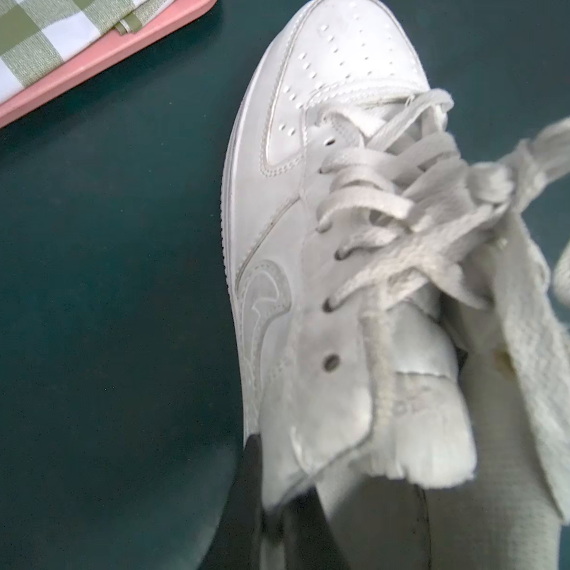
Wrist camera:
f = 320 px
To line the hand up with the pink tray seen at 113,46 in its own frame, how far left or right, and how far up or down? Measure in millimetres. The gripper should go 88 mm left and 116 mm up.
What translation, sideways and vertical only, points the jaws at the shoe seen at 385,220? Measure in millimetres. It needs 30 mm right and 62 mm up.
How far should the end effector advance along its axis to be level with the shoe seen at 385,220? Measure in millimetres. Around 22 mm forward.
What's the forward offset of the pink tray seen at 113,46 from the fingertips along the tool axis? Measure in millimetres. Still 146 mm.
